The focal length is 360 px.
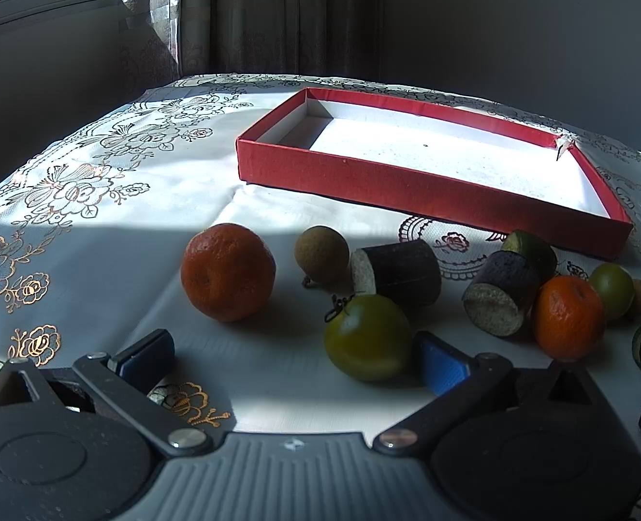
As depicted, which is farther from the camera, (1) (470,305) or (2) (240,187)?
(2) (240,187)

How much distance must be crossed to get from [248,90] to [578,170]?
45.3cm

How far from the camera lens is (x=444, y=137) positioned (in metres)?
0.361

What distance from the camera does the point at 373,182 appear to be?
0.235m

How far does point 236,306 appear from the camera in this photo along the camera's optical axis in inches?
5.97

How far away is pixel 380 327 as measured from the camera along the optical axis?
132 millimetres

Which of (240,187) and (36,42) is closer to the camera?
(240,187)

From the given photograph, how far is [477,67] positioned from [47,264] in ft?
4.371

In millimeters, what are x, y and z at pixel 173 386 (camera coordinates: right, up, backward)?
(-60, -53, -133)

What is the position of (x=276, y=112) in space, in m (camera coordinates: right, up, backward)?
(-0.039, 0.134, -0.308)

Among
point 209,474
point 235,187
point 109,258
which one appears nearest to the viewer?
point 209,474

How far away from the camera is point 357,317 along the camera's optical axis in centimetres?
13.4

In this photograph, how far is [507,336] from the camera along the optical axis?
164 mm

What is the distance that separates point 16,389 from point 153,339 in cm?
6.3

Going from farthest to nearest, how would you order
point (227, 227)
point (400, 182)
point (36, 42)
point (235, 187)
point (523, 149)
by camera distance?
point (36, 42), point (523, 149), point (235, 187), point (400, 182), point (227, 227)

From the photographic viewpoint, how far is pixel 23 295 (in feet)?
0.520

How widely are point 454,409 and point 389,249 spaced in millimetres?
100

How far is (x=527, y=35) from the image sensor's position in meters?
0.910

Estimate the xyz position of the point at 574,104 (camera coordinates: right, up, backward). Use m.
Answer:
(0.926, 0.540, -0.962)

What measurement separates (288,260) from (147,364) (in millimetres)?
105

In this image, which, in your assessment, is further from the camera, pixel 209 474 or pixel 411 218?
pixel 411 218

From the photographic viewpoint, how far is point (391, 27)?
3.610 feet

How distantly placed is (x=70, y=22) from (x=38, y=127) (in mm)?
244
